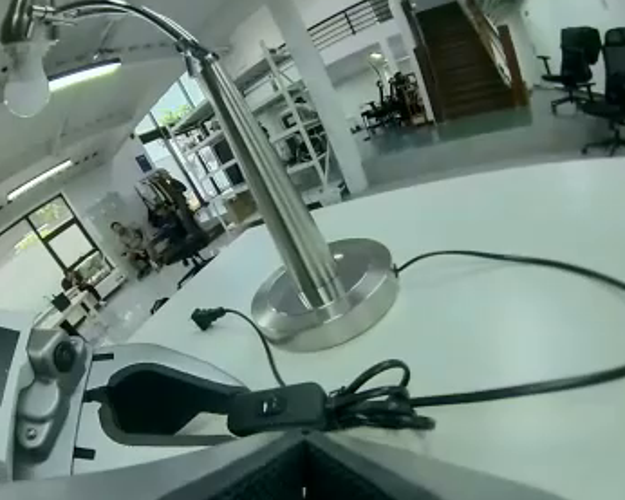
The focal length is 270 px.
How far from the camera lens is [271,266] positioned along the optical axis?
423 millimetres

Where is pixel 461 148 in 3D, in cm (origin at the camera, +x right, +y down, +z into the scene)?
(163.4, -116.5, 282.9)

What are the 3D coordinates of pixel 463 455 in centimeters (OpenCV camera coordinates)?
(7.8, 10.0, 10.3)

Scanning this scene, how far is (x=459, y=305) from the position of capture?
0.196 metres

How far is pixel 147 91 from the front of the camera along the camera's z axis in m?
3.915

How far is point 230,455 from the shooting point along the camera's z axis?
7.0 centimetres

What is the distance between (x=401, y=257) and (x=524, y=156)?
10.539 feet

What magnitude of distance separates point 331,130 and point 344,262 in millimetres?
3275

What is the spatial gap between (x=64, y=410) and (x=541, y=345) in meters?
0.291

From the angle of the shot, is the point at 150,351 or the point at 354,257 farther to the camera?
the point at 354,257

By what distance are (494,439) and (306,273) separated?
187mm

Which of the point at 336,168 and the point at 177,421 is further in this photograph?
the point at 336,168

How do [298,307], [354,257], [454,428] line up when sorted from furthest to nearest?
[354,257] > [298,307] > [454,428]

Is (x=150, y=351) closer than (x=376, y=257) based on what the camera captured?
Yes

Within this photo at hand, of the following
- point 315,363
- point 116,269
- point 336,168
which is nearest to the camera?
point 315,363

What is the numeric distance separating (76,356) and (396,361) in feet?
0.625

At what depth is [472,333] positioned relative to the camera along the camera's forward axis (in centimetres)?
16.9

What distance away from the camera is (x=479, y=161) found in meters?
2.767

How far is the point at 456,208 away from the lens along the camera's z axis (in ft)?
1.124

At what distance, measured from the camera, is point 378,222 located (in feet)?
1.302

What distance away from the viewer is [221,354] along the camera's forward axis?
26.6 centimetres

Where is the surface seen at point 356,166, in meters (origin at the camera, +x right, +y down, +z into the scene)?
(0.543, -1.034, 3.379)

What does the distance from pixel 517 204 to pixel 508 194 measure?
0.128 feet
